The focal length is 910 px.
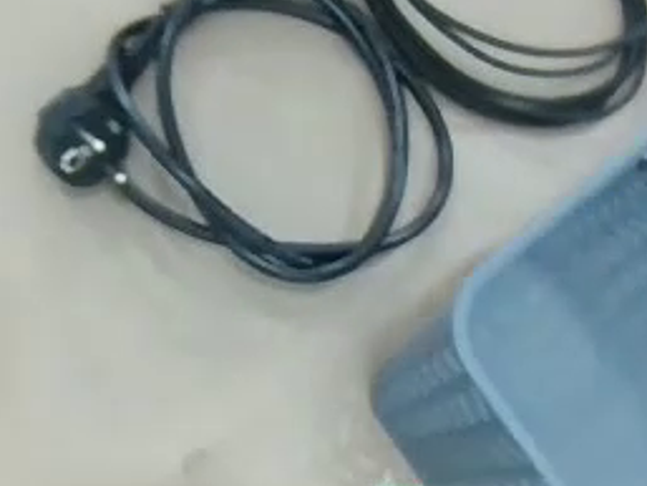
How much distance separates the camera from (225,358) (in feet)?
1.258

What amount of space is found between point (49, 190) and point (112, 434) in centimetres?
11.0

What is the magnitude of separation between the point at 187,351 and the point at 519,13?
253mm

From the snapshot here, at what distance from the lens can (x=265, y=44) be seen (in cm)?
43.2

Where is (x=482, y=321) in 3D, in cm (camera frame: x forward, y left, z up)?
(41.3, -7.3, -3.5)

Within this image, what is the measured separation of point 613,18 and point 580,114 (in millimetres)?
78

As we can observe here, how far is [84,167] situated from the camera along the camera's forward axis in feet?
1.203

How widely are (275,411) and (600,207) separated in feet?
0.634

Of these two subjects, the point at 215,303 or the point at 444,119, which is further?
the point at 444,119

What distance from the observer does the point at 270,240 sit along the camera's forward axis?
37.8 cm

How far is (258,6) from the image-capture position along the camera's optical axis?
1.422 feet

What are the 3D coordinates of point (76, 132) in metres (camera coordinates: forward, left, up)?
(0.361, 0.100, 0.045)

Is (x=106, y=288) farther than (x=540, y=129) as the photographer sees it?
No

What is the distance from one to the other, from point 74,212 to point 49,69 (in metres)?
0.071

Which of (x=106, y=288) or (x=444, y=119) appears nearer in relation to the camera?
(x=106, y=288)

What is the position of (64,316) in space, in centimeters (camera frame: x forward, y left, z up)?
(37.2, 10.8, -3.1)

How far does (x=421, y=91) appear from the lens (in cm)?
44.0

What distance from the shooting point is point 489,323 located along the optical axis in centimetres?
41.4

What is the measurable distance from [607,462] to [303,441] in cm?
14.7

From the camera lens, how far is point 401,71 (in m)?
0.444

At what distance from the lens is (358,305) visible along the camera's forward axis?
40.5cm
